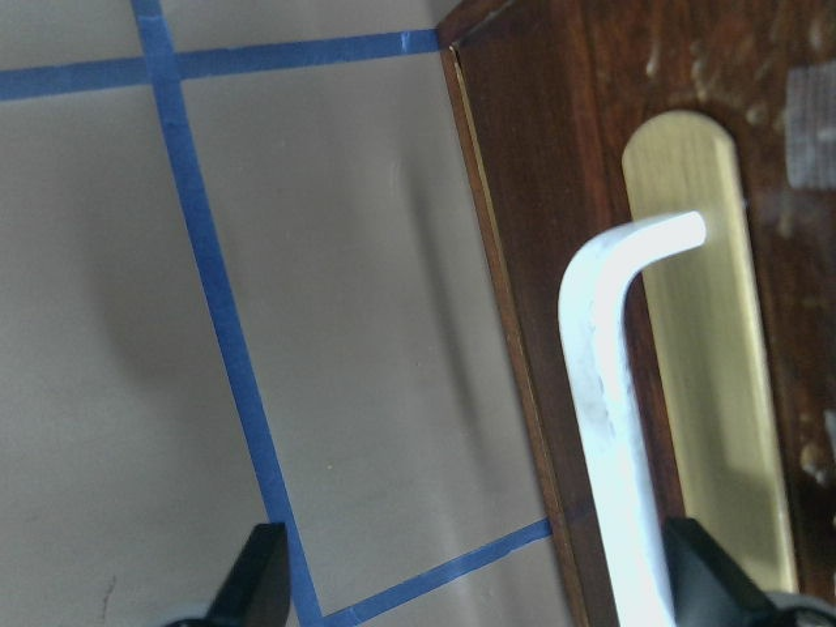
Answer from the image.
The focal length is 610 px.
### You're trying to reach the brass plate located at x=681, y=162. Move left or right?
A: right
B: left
A

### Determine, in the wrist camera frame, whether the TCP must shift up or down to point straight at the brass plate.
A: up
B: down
A

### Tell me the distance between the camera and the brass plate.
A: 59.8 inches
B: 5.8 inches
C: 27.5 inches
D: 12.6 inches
B

